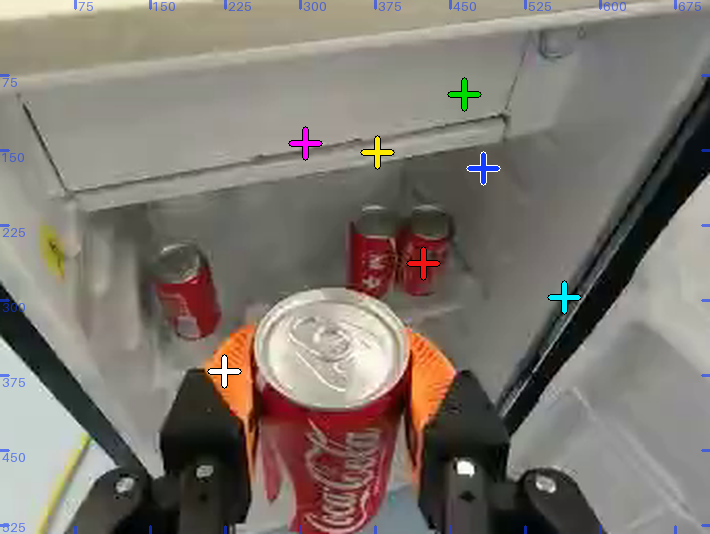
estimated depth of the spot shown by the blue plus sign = 54 cm
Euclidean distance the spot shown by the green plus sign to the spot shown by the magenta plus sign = 12 cm
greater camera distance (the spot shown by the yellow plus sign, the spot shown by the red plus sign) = the spot shown by the red plus sign
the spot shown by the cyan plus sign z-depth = 48 cm
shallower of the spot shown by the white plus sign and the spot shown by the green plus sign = the spot shown by the white plus sign
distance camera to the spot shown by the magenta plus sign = 36 cm
